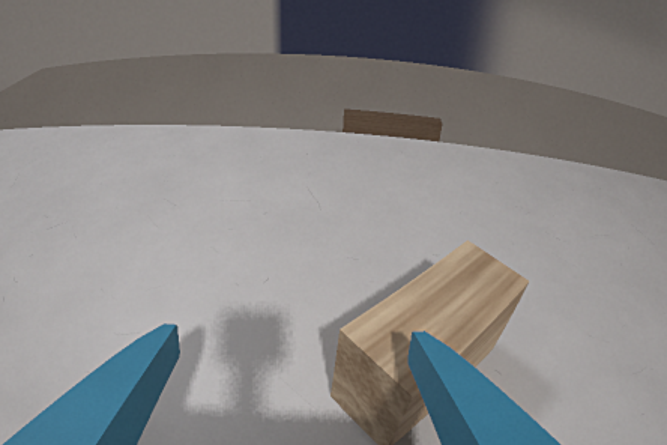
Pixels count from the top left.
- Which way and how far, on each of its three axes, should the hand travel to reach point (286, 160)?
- About 1.3 cm left, 5.1 cm up and 29.5 cm forward.
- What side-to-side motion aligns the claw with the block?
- For the block: 6.4 cm right.
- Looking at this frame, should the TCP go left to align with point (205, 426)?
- Yes
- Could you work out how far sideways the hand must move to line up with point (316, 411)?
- 1.1 cm right, more or less.
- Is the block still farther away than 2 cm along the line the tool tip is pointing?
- Yes
